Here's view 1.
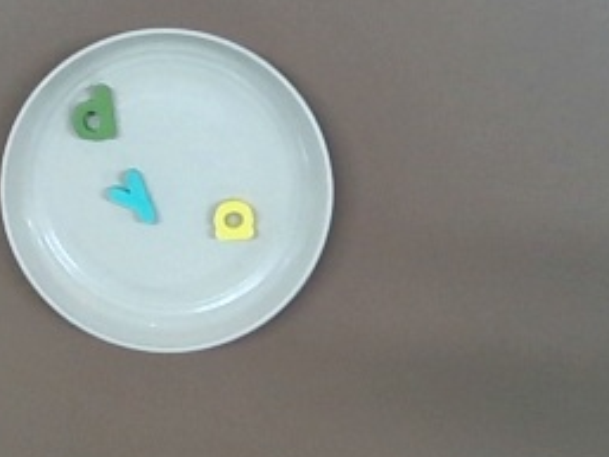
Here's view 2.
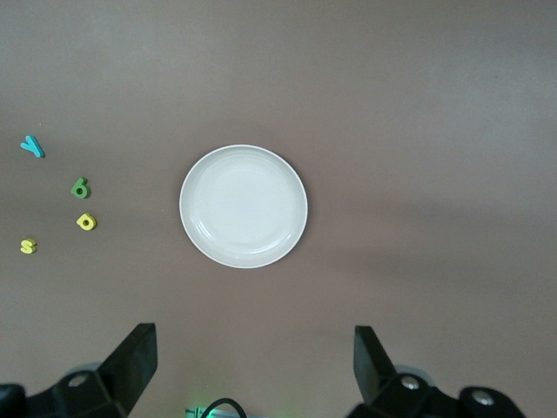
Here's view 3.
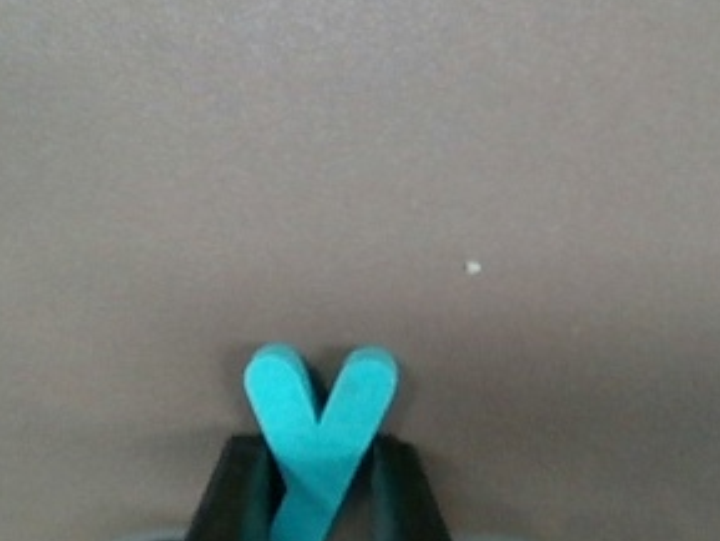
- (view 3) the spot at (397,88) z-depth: 0.153 m
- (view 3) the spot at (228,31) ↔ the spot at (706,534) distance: 0.112 m
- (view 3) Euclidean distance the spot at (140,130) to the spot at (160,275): 0.024 m
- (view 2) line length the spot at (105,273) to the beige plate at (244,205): 0.283 m
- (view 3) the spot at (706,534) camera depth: 0.159 m
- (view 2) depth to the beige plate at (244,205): 0.540 m
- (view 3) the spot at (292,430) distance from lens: 0.152 m
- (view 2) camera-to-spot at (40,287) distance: 0.604 m
